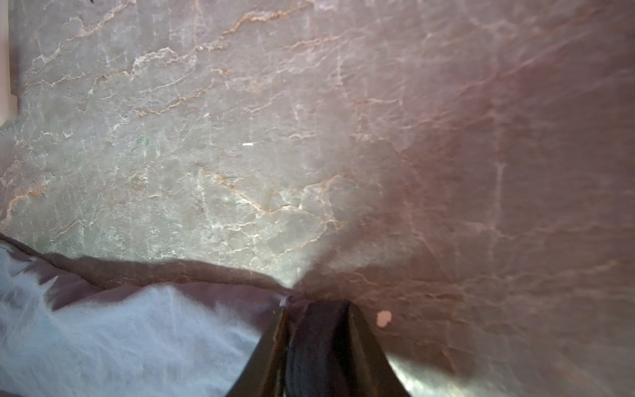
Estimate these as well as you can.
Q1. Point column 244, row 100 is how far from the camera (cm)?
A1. 11.5

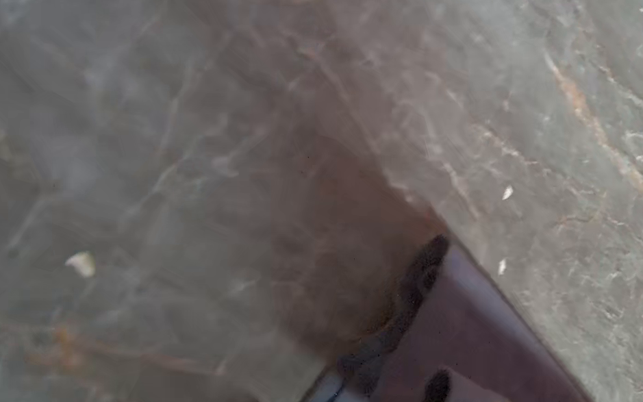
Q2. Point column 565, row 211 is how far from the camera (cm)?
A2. 19.4

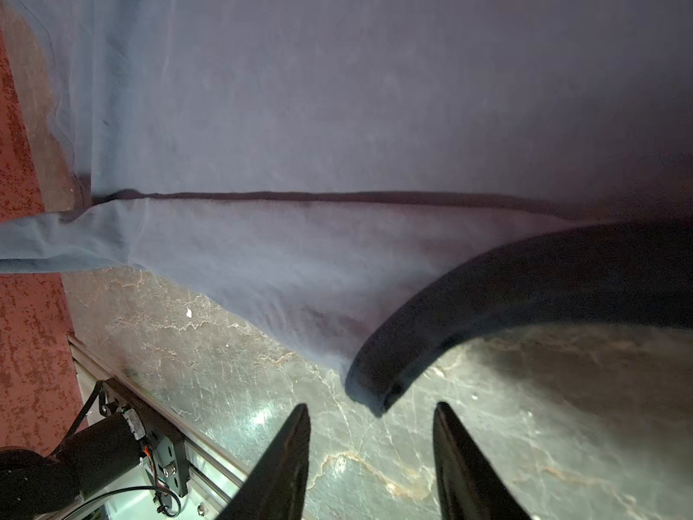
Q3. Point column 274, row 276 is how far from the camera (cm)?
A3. 16.6

